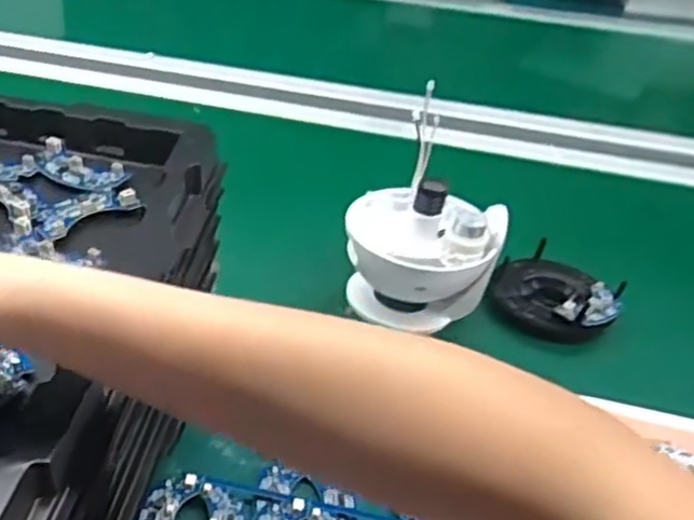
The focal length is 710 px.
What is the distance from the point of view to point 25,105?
47.2cm

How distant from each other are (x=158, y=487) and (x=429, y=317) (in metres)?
0.31

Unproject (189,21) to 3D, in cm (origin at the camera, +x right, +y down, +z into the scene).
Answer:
(-35.4, -50.4, 162.5)

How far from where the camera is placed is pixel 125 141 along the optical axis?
47.4 cm

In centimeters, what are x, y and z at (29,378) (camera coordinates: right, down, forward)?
(-14.4, 5.2, 30.0)

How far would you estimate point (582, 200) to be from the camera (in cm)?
121.5

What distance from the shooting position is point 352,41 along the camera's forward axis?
1.56m

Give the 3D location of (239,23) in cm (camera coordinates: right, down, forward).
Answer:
(-24.7, -48.9, 162.2)

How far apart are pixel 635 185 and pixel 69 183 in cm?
88.0

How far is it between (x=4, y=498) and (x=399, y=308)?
0.47 m

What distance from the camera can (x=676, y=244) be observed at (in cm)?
115.8

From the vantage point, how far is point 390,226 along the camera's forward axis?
630 millimetres

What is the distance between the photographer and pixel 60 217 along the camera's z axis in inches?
15.93

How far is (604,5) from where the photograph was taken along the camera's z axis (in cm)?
165.4

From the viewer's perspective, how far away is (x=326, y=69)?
62.79 inches
